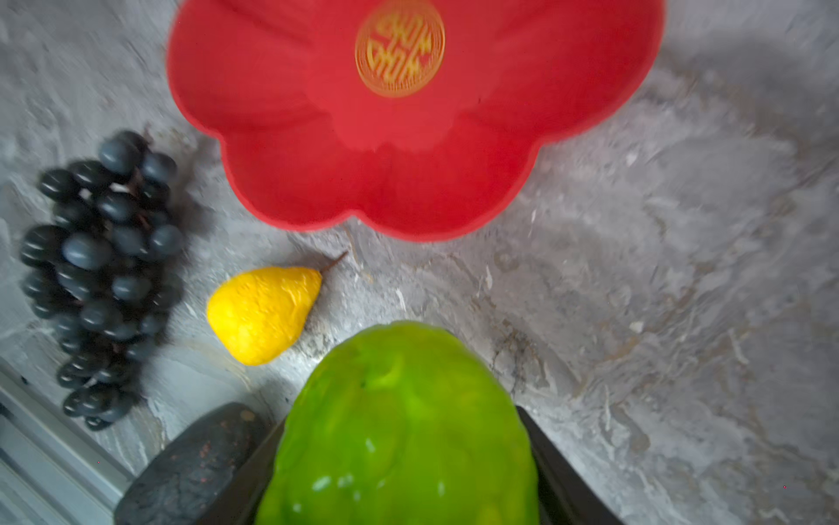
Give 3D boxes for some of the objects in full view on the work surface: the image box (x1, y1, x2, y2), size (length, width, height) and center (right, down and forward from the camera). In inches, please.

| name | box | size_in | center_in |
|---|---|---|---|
| yellow pear | [207, 267, 322, 366] | [1.9, 1.7, 2.0] | [-3.1, 0.9, 6.7] |

